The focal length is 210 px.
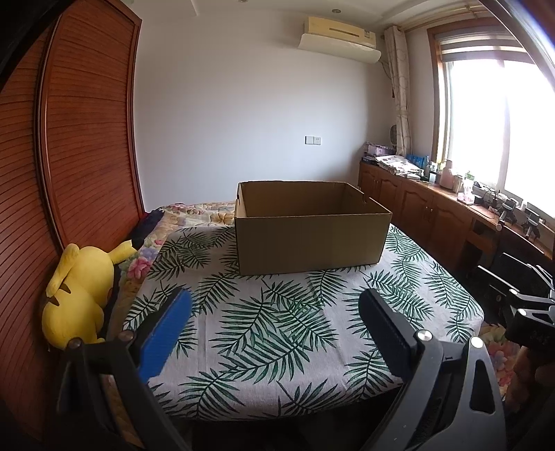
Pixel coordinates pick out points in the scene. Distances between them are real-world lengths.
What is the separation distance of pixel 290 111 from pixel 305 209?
173.6cm

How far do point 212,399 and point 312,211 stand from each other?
519mm

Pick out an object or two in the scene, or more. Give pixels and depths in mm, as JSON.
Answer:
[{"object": "cardboard box", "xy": [310, 233], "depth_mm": 368}]

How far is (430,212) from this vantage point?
1.270 metres

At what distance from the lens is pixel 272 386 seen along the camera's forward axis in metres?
0.202

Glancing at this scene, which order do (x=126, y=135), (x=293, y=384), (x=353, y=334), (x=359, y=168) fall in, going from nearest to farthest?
(x=293, y=384), (x=353, y=334), (x=126, y=135), (x=359, y=168)

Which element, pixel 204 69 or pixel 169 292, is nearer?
pixel 169 292

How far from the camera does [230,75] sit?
164.6cm

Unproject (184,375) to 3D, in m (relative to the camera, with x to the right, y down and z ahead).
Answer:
(-0.115, 0.182, 0.203)

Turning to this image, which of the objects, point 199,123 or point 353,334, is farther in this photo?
point 199,123

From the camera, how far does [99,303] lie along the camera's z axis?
1.462 ft

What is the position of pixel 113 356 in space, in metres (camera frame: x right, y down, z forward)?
(-0.059, 0.046, 0.050)

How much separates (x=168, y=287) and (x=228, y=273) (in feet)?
0.400

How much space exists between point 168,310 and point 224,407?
185 millimetres

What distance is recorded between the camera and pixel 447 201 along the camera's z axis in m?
1.081

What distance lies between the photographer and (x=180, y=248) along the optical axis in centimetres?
47.6

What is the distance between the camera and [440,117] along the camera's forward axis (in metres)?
1.304

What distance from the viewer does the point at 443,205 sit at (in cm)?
113.5
